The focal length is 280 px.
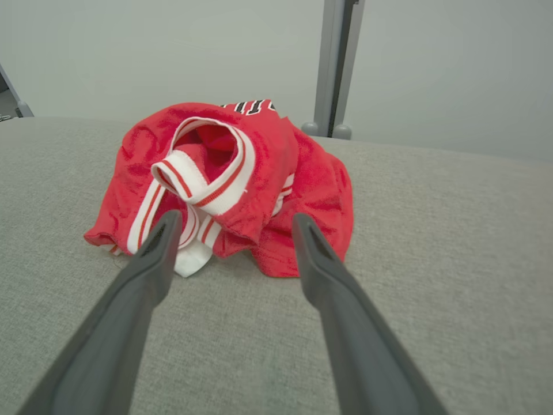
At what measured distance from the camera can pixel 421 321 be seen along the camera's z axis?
0.590 feet

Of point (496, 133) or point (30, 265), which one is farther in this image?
point (496, 133)

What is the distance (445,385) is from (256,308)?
0.356 ft

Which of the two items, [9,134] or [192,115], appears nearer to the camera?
[192,115]

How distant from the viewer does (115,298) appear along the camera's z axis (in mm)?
66

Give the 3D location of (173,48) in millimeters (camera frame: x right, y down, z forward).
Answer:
(-232, -362, 608)

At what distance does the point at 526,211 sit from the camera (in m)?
0.260

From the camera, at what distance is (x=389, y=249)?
221 millimetres

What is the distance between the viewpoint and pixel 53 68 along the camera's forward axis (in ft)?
2.361

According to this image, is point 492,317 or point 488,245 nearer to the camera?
point 492,317

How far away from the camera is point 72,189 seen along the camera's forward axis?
0.272m

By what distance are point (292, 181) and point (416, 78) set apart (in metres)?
0.449

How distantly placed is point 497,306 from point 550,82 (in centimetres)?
51.2

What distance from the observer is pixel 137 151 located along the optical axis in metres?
0.212

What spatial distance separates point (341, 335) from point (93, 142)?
16.49 inches

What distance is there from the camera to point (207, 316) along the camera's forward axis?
0.176 metres

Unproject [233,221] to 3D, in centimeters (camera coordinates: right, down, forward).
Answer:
(-2.4, 0.8, 15.3)

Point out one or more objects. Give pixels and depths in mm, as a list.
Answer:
- garment (230, 178): 156 mm
